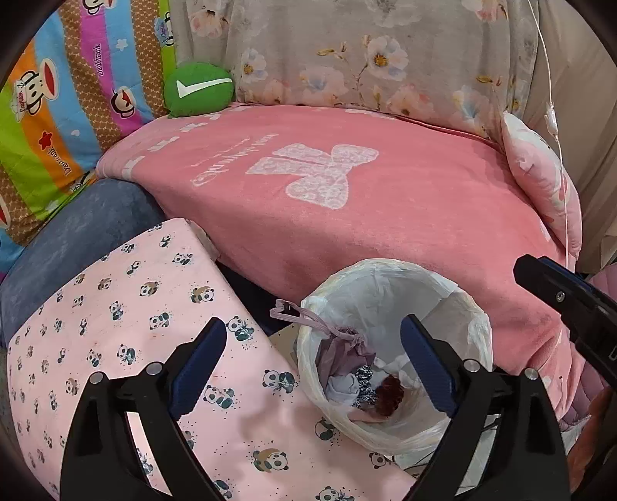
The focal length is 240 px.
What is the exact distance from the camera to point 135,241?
368 mm

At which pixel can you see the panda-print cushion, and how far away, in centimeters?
(128, 307), 26.8 centimeters

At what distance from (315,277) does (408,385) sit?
0.880 ft

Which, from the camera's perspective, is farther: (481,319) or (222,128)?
(222,128)

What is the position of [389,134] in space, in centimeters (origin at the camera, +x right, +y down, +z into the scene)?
(21.8, -34.2, 60.1)

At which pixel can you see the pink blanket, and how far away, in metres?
(386, 216), 0.351 metres

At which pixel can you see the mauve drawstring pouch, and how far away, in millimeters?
[342, 352], 324 millimeters

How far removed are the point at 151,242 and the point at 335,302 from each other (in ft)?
1.126

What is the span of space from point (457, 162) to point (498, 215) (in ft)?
0.666

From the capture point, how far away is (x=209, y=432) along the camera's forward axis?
174 mm

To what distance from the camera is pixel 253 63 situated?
0.747 m

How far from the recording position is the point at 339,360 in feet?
1.086

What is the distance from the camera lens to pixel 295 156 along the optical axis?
0.484 metres

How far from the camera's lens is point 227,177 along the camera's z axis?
421 mm

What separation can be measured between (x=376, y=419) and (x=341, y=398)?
0.083m

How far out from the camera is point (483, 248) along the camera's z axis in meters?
0.307

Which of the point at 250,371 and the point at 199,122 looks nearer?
the point at 250,371

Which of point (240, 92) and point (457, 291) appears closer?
point (457, 291)

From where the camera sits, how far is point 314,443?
0.577ft

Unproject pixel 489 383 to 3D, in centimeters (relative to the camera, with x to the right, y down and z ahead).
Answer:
(6.0, 4.5, 5.6)
